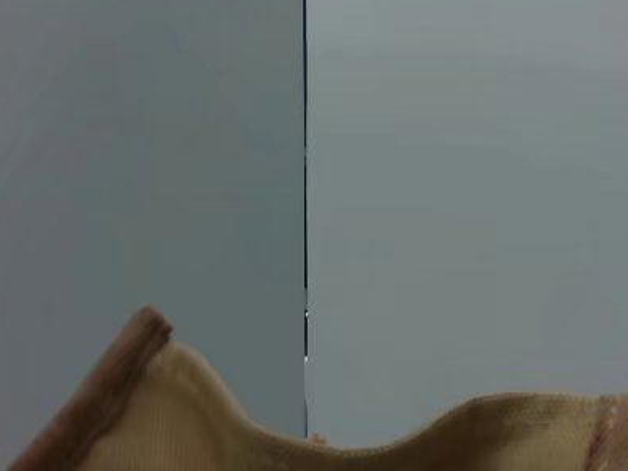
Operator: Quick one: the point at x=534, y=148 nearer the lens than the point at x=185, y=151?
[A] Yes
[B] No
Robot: B
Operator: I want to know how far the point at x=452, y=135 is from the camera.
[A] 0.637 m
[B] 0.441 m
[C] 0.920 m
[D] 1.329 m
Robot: C
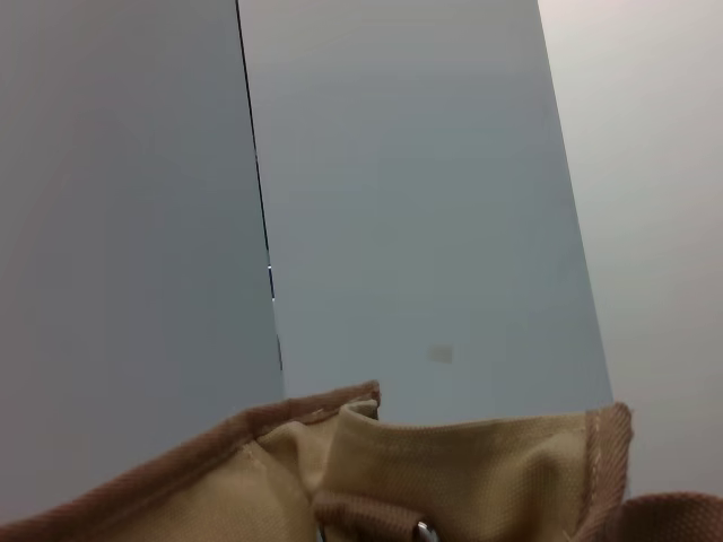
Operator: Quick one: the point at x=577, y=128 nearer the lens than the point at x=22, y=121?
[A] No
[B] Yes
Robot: A
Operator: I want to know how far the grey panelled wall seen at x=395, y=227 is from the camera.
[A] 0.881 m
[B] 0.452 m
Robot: A
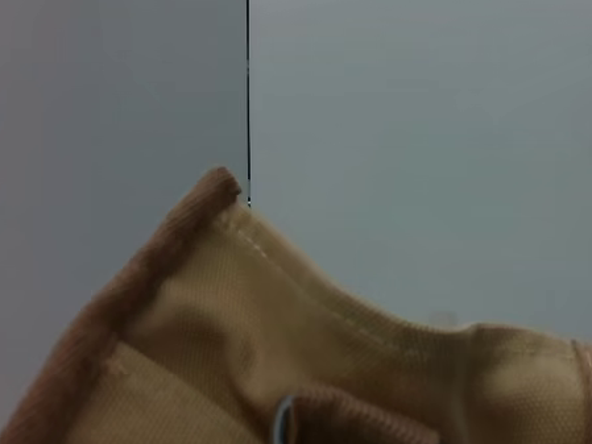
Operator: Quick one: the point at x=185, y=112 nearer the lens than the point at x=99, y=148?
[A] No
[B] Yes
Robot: A
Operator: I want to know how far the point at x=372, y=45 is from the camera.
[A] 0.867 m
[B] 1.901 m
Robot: A
